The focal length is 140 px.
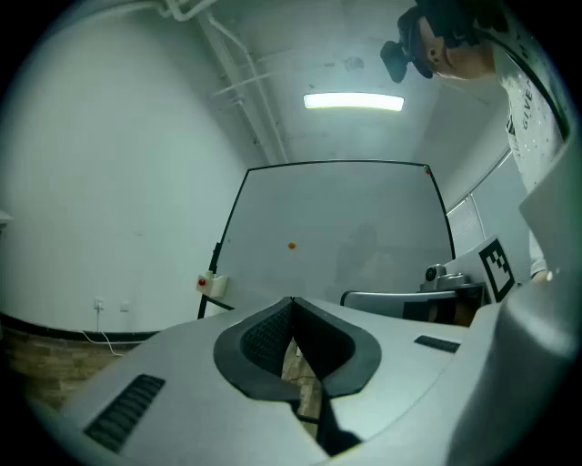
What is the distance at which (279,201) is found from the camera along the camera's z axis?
0.834 m

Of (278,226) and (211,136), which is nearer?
(278,226)

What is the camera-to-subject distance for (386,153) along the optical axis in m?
2.277

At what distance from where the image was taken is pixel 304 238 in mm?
705

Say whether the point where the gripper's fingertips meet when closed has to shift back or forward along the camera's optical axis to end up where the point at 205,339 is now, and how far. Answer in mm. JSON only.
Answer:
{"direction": "back", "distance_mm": 63}

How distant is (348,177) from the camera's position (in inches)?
30.71

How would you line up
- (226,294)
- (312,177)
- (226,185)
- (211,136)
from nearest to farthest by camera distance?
(226,294) < (312,177) < (211,136) < (226,185)

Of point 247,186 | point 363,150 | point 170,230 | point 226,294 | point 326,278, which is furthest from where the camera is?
point 363,150

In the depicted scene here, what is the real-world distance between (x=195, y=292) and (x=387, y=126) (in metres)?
4.172

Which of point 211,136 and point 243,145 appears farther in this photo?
point 243,145

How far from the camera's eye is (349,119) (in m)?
1.921

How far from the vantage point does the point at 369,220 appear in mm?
653

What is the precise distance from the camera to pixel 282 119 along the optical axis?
7.107 feet

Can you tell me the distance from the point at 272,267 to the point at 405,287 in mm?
649

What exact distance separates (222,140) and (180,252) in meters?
1.741

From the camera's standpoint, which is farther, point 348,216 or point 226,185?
point 226,185

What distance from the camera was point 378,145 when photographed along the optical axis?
218.4cm

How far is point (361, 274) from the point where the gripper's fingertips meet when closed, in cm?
57.7

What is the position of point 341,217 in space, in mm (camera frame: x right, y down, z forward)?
(267, -72, 697)

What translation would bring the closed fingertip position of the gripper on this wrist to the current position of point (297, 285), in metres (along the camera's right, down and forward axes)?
(0.025, 0.202, 0.514)

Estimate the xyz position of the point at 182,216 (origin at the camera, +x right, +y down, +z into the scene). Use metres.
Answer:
(-1.311, -0.187, 1.403)

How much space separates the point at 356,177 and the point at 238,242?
829 millimetres

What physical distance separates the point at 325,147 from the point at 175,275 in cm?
335.7

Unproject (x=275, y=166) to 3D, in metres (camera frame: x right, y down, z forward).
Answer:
(-0.119, -0.495, 0.974)

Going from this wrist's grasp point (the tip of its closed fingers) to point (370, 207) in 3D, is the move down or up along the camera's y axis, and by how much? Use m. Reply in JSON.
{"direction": "up", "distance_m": 0.181}

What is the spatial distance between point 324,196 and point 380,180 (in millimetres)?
370

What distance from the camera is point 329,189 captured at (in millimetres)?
780
